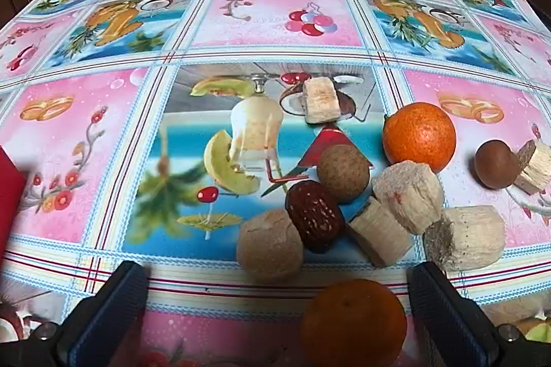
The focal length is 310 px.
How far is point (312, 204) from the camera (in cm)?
11.2
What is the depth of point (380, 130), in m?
0.154
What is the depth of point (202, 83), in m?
0.175
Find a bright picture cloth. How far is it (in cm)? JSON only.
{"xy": [77, 158], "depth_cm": 14.4}
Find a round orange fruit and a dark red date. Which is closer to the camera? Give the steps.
Round orange fruit: at (354, 328), depth ≈ 7.8 cm
Dark red date: at (315, 217), depth ≈ 11.0 cm
Comparison: 7.8 < 11.0
Answer: round orange fruit
